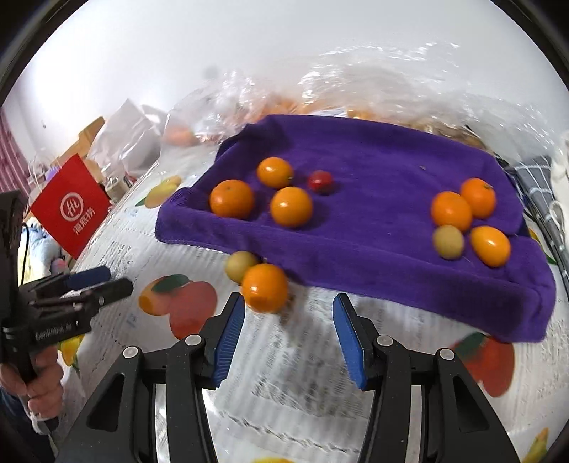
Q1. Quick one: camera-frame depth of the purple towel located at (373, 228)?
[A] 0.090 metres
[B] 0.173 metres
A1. [B] 0.173 metres

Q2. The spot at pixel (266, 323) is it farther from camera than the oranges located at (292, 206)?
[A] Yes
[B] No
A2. [B] No

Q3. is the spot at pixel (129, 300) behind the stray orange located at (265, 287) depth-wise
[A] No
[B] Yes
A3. [B] Yes

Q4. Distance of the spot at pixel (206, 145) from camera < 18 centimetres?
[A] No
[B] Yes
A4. [A] No

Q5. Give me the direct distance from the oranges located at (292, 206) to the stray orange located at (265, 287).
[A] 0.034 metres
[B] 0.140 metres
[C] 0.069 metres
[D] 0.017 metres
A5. [C] 0.069 metres

